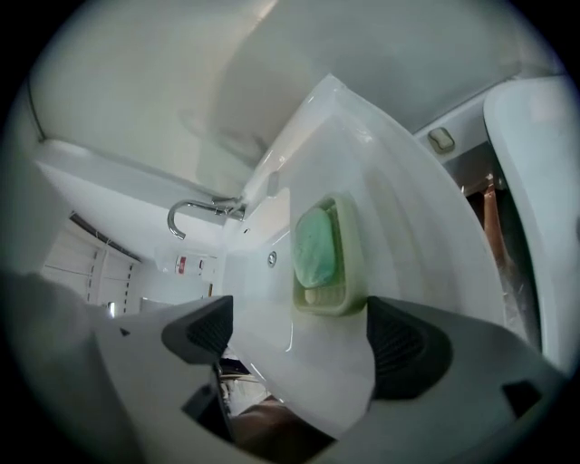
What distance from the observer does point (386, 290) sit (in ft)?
0.31

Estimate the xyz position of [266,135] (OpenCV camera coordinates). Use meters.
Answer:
(-0.095, -0.329, 0.414)

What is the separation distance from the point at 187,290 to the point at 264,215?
1.69 metres

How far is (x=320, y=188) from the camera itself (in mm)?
205

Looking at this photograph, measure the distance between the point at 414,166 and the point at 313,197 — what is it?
14.7 cm

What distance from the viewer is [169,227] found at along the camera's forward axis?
1.144 feet

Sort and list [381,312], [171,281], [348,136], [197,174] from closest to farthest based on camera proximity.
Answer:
1. [381,312]
2. [348,136]
3. [197,174]
4. [171,281]

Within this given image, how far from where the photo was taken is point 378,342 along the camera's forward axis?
0.06 meters

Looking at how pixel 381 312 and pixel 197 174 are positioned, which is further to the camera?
pixel 197 174

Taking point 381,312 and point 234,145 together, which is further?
point 234,145

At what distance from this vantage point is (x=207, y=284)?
1.43 meters

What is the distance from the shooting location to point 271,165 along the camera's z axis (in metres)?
0.37

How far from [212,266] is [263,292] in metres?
1.24

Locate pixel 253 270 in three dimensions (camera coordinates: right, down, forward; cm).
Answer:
(-20.1, 19.6, 64.0)

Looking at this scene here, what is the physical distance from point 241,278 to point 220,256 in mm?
213

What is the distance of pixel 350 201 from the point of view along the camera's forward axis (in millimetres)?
153

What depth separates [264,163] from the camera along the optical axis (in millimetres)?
370

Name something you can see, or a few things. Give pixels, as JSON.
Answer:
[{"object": "dish", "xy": [352, 263]}]
